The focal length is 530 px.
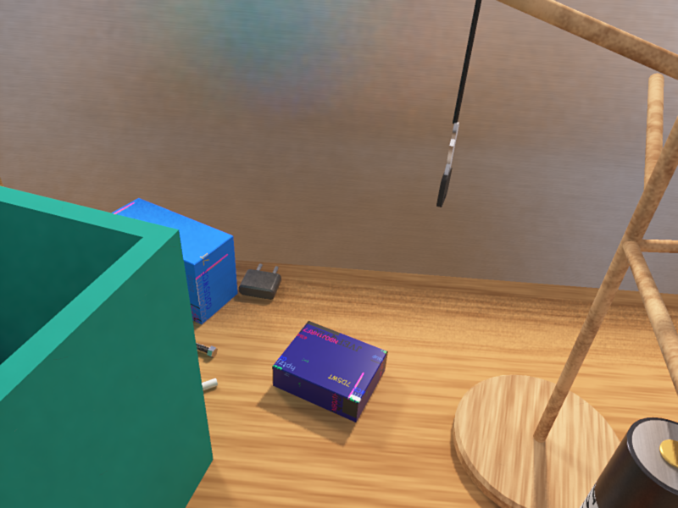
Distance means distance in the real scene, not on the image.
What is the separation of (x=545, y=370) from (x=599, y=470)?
11.4cm

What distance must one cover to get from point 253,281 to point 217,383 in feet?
0.44

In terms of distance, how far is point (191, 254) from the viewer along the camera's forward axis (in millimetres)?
508

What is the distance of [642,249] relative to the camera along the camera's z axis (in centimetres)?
31.8

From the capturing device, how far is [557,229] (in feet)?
3.12

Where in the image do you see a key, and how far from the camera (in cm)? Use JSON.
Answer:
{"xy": [447, 169], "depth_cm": 33.1}

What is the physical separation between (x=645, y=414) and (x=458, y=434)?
0.18 m

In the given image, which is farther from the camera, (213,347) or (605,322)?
(605,322)

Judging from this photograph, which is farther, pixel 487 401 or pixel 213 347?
pixel 213 347

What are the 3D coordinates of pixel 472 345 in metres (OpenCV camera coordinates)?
(0.135, 0.093, 0.539)

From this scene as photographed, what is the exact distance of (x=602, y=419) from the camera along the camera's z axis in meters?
0.46

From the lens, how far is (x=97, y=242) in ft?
0.98

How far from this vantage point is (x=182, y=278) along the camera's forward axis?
0.31 meters

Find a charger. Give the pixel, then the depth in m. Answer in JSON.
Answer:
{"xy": [260, 283], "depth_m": 0.577}

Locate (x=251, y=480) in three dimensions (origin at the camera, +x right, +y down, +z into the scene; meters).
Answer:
(-0.067, 0.174, 0.411)

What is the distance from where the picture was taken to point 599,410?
1.586 feet

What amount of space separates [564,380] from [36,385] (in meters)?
0.34

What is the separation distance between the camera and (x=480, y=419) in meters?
0.45

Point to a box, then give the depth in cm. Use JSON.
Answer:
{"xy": [330, 370], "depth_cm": 46.8}

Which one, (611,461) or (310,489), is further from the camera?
(310,489)
